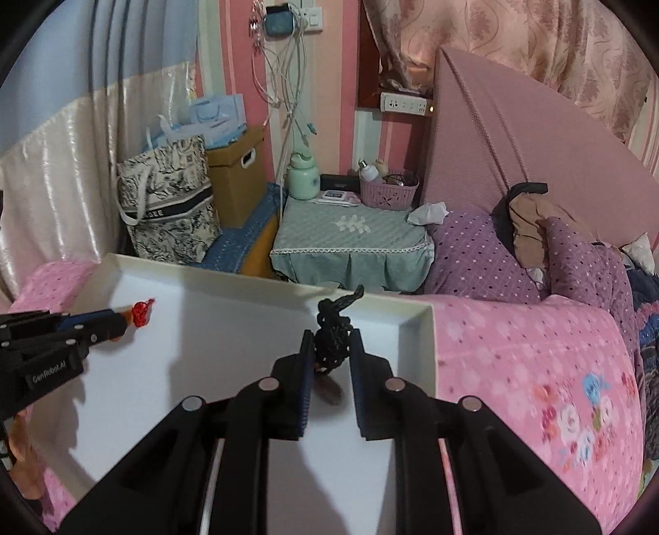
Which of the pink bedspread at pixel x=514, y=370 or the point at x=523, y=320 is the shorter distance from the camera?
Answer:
the pink bedspread at pixel x=514, y=370
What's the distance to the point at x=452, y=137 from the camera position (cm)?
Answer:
~60.4 cm
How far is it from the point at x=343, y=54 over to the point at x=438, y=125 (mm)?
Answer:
~359 mm
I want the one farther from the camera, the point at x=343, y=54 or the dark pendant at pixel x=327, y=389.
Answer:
the point at x=343, y=54
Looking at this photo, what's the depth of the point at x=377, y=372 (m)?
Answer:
~0.084 m
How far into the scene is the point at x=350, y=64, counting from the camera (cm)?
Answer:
~58.4 cm
